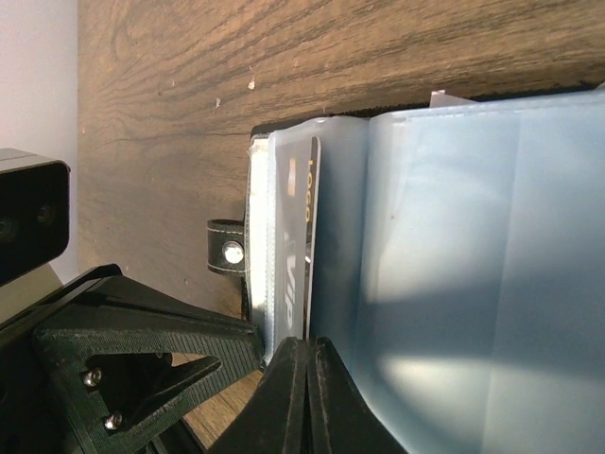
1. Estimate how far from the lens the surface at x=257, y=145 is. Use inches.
5.1 inches
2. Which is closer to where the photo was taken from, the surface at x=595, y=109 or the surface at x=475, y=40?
the surface at x=595, y=109
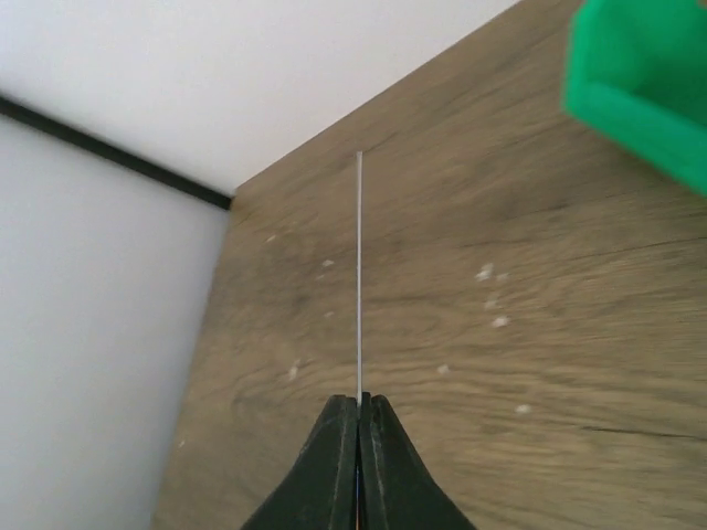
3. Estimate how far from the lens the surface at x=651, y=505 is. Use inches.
8.9 inches
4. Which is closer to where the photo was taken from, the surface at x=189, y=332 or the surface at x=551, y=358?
the surface at x=551, y=358
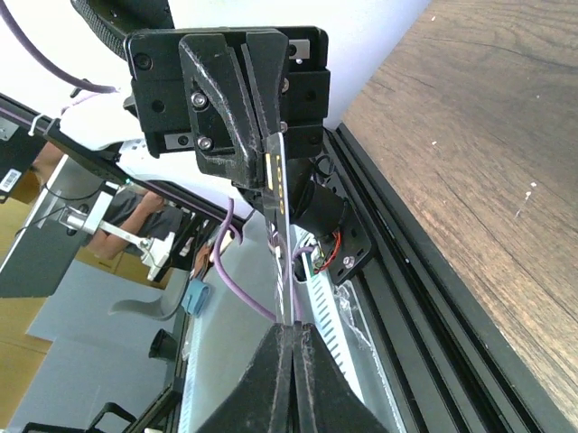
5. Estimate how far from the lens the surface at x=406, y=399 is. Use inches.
11.0 inches
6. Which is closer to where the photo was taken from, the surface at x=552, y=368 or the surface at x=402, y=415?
the surface at x=552, y=368
